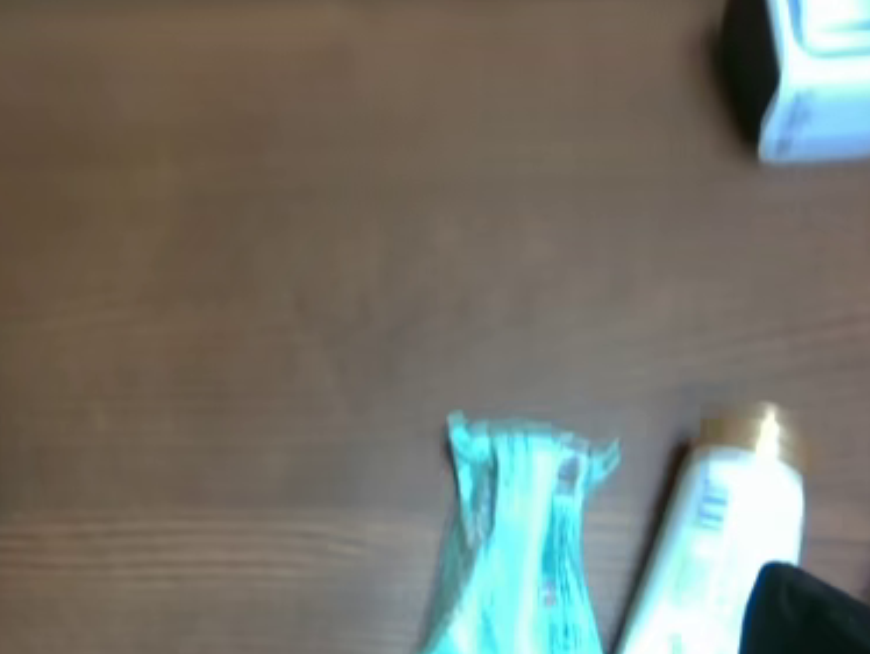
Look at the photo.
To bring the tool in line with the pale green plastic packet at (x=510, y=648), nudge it right.
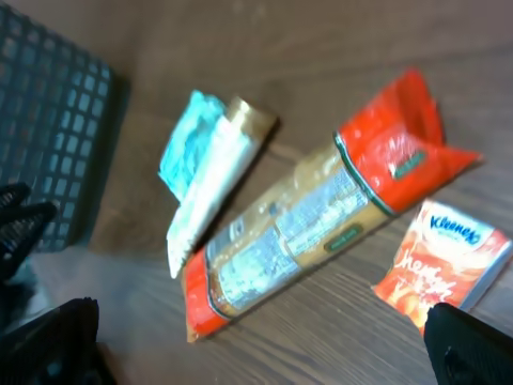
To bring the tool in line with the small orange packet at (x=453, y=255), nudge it right.
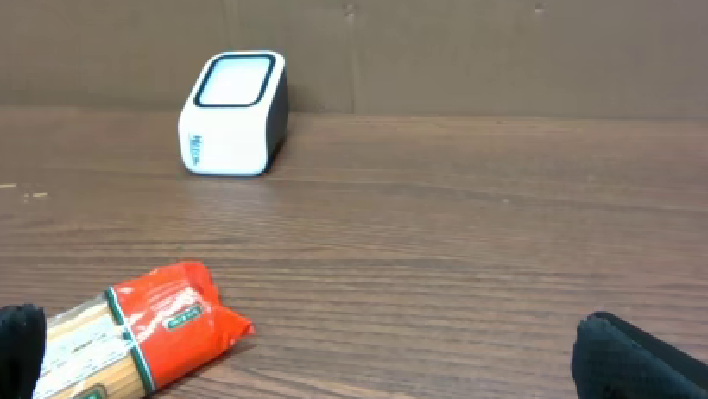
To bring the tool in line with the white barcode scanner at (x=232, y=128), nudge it left.
